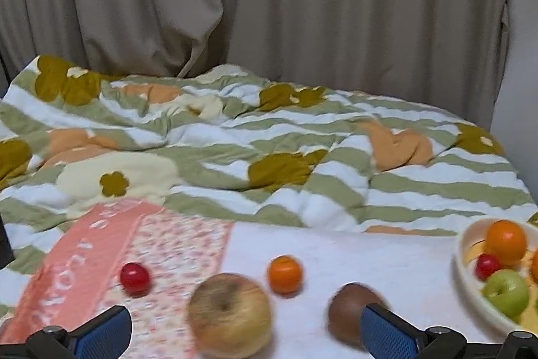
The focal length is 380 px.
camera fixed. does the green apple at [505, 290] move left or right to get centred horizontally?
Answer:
left
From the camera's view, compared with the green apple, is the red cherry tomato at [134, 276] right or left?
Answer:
left
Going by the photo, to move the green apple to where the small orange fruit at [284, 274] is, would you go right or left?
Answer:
left
